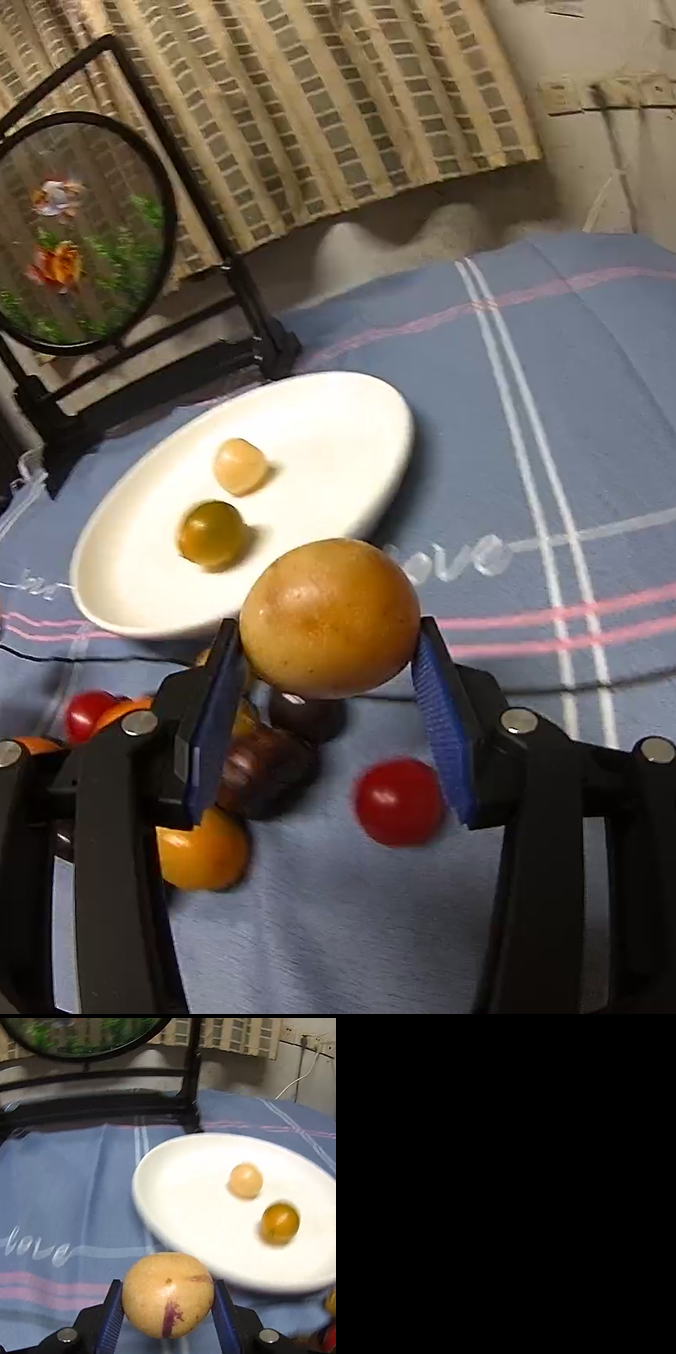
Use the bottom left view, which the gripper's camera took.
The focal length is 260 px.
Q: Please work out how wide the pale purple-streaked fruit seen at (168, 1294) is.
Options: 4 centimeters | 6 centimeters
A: 4 centimeters
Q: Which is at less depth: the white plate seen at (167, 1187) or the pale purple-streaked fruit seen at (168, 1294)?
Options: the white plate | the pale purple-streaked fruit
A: the pale purple-streaked fruit
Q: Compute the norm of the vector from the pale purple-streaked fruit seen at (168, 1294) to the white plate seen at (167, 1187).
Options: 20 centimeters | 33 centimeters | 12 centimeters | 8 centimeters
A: 20 centimeters
